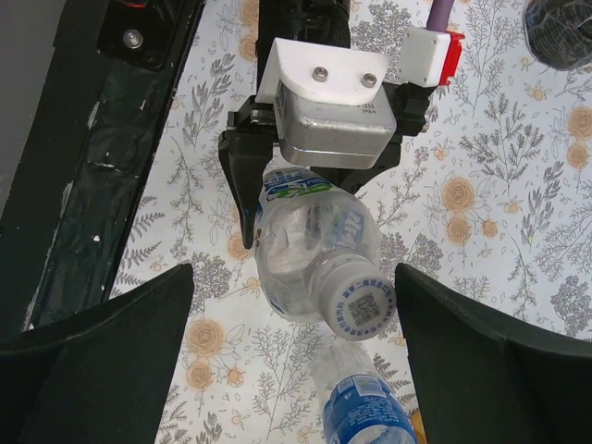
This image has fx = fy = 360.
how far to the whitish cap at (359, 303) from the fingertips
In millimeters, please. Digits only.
30
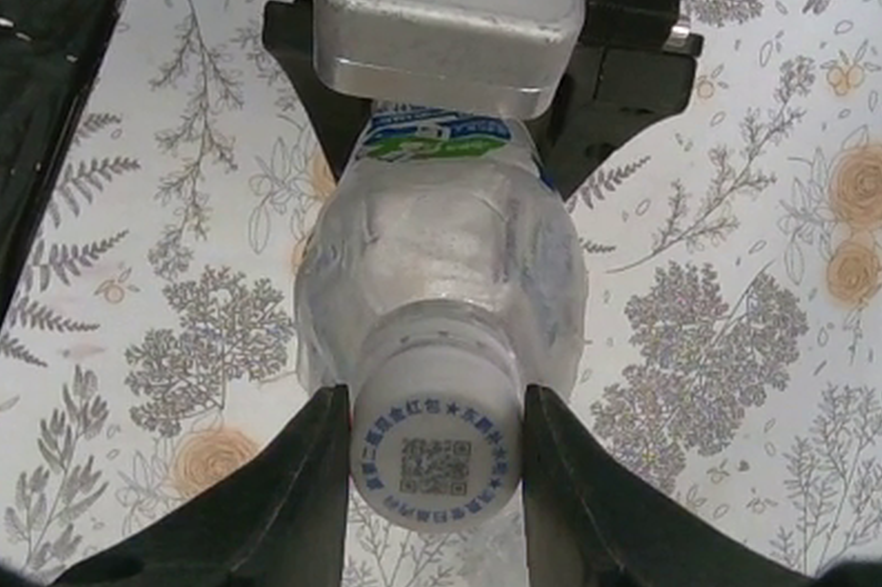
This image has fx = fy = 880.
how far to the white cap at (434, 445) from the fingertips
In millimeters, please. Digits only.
19
